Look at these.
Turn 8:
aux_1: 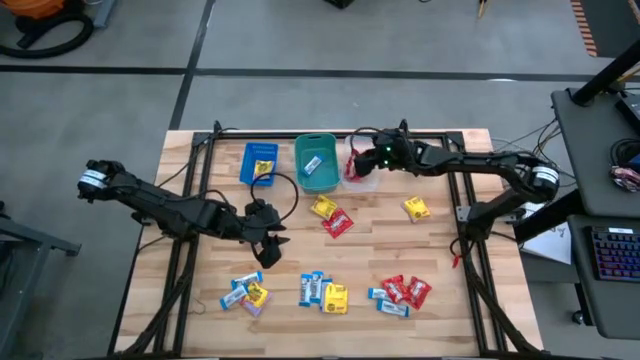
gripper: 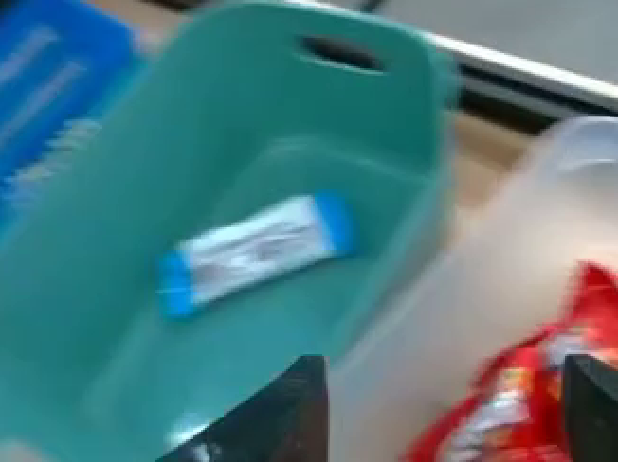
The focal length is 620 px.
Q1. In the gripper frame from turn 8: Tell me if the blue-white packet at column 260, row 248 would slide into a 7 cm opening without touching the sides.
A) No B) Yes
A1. B

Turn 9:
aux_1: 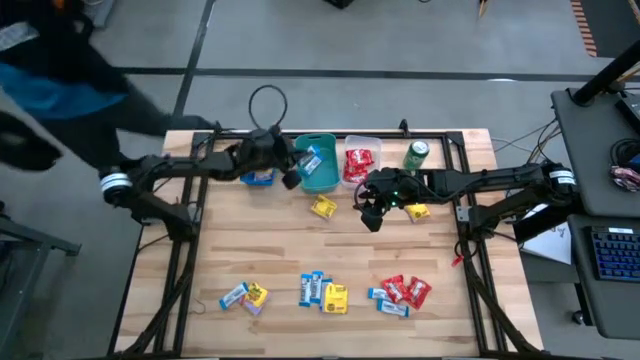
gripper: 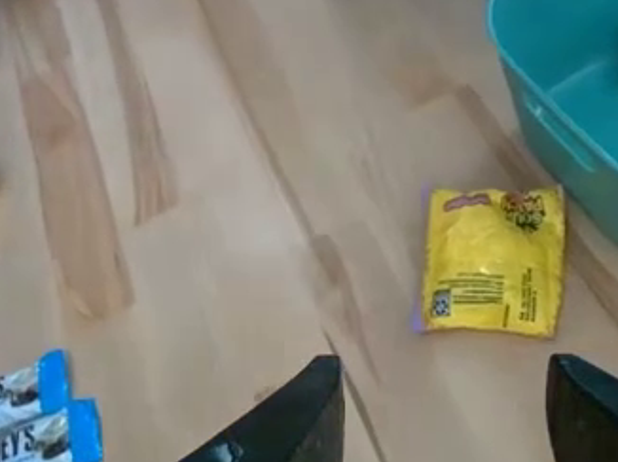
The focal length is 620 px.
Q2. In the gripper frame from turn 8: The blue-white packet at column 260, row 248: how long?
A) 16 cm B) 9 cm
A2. B

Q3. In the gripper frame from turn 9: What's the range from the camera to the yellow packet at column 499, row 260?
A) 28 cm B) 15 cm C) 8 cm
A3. A

